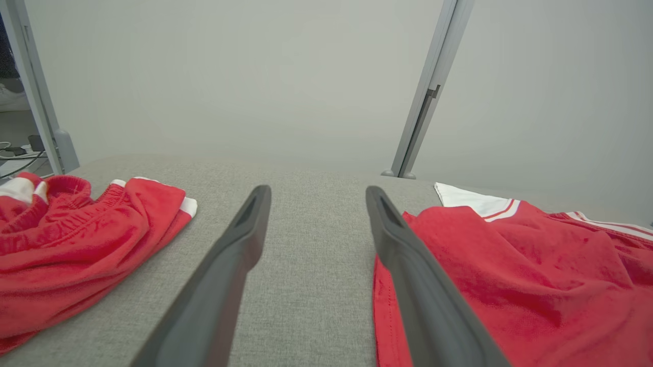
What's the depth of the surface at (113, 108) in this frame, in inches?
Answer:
25.8 inches
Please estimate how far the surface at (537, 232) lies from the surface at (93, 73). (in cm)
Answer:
94.5 centimeters
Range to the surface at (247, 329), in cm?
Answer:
18.2 centimeters
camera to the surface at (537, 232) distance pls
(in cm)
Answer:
26.7 centimeters
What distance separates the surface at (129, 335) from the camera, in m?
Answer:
0.168 meters
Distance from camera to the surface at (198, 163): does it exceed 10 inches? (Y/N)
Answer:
Y
